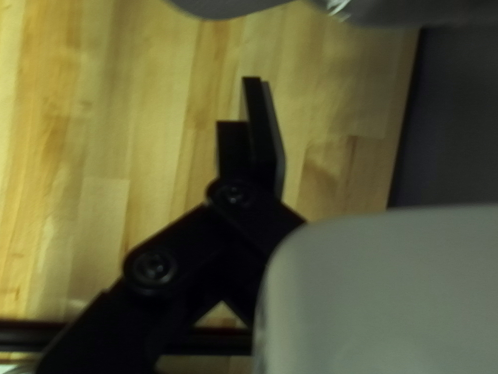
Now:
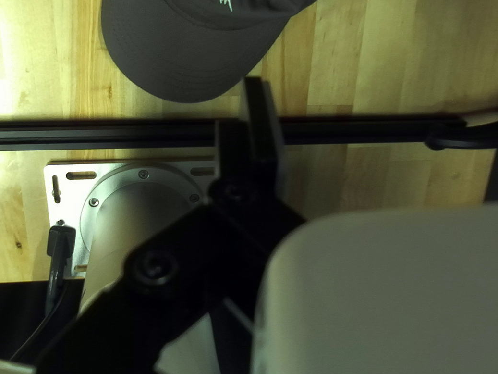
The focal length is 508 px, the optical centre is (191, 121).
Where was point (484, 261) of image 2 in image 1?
on the gripper
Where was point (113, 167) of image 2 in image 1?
[7, 369]
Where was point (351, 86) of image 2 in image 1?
hidden
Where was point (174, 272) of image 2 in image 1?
on the gripper
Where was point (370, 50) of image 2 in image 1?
hidden
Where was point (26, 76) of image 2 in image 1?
out of view
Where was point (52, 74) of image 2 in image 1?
out of view
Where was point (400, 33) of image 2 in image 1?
hidden
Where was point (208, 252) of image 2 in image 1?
on the gripper
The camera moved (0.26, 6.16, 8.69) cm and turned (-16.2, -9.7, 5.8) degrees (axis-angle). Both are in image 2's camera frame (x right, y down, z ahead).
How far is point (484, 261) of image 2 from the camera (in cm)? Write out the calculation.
In image 1: it moves with the camera, so can't triangulate
Depth ≈ 6.8 cm
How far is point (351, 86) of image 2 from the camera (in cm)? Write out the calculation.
In image 1: hidden, so can't triangulate
Depth ≈ 48.6 cm
